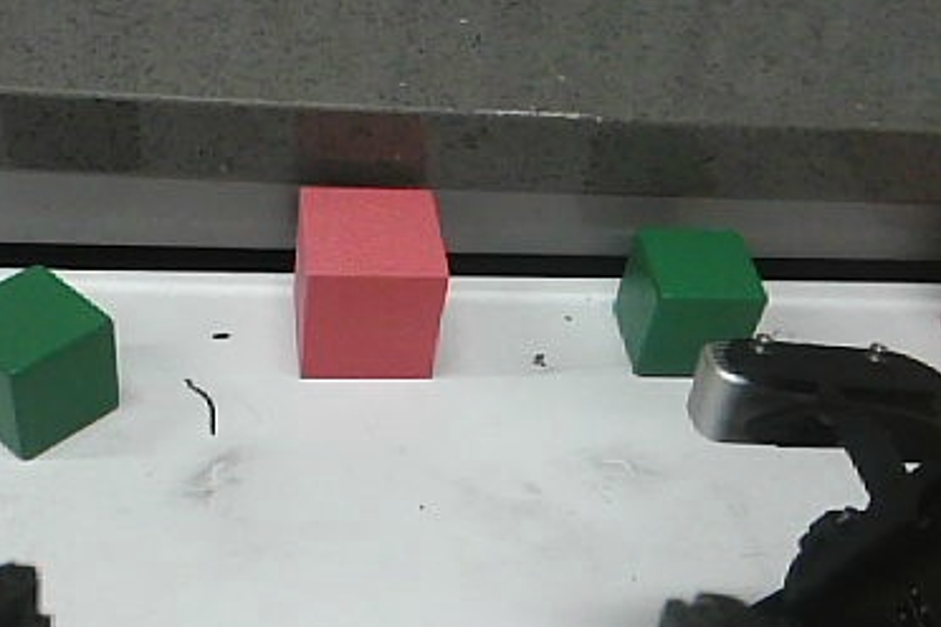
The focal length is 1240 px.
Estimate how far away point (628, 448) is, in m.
0.534
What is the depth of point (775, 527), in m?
0.511
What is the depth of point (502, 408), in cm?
54.4
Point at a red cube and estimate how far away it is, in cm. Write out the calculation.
Location: (370, 251)
Endpoints: (371, 190), (371, 377)
Apparent size = 377 - 190 = 187 px
True size ≈ 8.2 cm
Depth = focal length × true size / apparent size = 1240 × 8.2 / 187 = 54.4 cm
